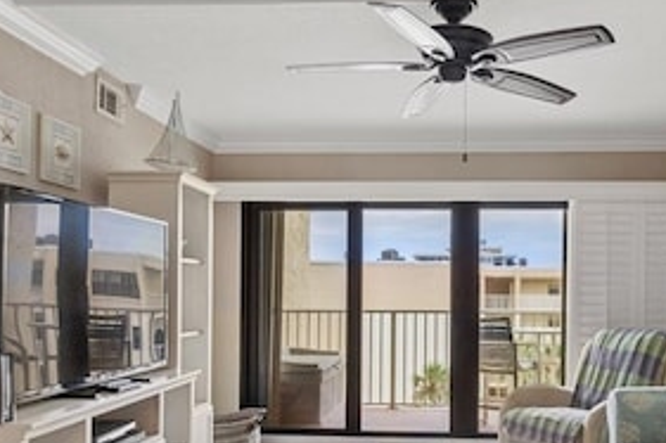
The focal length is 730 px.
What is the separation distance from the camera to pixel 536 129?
203 inches

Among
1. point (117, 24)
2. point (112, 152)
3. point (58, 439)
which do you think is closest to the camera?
point (58, 439)

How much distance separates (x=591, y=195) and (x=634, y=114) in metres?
0.78

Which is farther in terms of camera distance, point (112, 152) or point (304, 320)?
point (304, 320)

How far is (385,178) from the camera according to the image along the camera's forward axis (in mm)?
5679

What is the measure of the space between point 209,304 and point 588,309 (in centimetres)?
275

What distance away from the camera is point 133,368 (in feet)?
11.5

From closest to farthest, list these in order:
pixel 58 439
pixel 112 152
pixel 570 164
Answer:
pixel 58 439, pixel 112 152, pixel 570 164

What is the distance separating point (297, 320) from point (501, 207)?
189cm

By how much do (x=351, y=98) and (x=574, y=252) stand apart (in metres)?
2.07

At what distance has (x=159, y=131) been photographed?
4968 mm

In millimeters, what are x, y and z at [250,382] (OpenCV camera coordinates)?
(-652, 1309, 5865)

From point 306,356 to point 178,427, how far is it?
2117mm

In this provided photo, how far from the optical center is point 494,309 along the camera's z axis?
569cm

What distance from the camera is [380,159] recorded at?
18.7 feet

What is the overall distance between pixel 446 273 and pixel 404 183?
794 millimetres

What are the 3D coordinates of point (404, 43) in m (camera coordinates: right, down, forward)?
(0.36, -0.83, 3.59)

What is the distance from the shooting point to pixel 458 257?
5.65m

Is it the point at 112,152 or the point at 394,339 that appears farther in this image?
the point at 394,339

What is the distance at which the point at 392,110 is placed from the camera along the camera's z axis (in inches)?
191

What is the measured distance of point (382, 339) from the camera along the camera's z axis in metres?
6.34

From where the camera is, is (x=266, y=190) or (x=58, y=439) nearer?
(x=58, y=439)

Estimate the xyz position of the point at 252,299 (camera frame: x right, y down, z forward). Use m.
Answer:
(-0.63, 0.65, 5.97)
